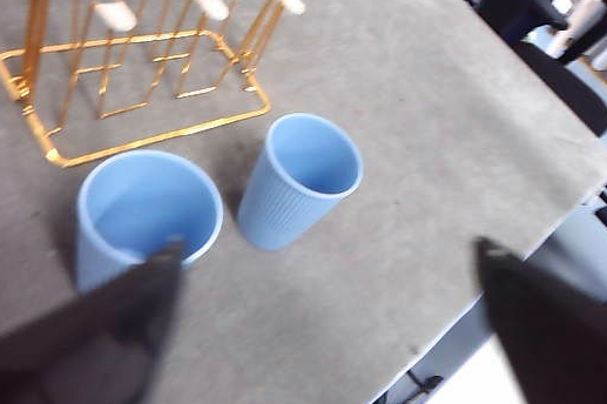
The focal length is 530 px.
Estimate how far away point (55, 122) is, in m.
0.455
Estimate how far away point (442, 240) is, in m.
0.583
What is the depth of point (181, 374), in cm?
37.5
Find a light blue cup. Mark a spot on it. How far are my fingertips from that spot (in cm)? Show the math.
Where the fingertips would meet: at (329, 256), depth ≈ 13.3 cm
Light blue cup: at (310, 168), depth ≈ 46.7 cm
Ahead = object depth - fingertip depth = 46.7 - 13.3 = 33.4 cm
Right of the fingertips ≈ -1.7 cm
Down from the fingertips ≈ -1.0 cm
Distance = sqrt(ahead^2 + right^2 + down^2) = sqrt(33.4^2 + (-1.7)^2 + (-1.0)^2) = 33.5 cm
